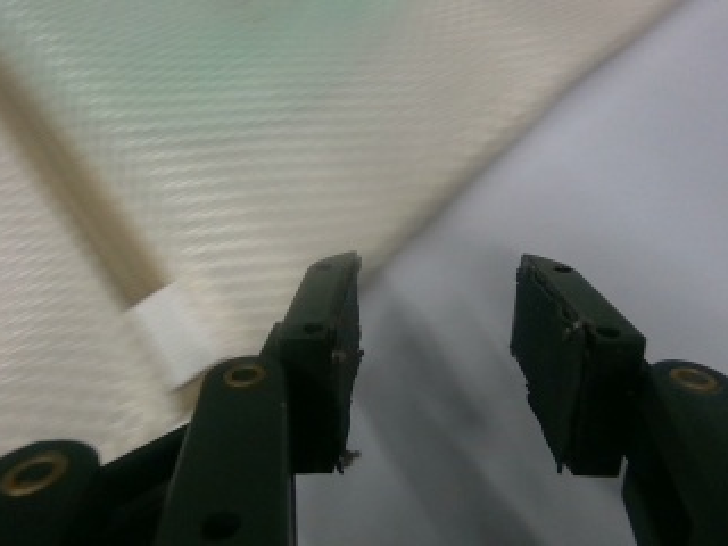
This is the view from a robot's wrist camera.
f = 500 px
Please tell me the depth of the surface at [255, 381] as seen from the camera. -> 70 mm
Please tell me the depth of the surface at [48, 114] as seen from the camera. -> 177 mm
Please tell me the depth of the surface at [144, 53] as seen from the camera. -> 186 mm
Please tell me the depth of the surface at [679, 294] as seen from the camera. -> 146 mm
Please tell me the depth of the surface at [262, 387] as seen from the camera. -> 68 mm
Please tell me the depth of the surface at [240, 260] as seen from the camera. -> 151 mm
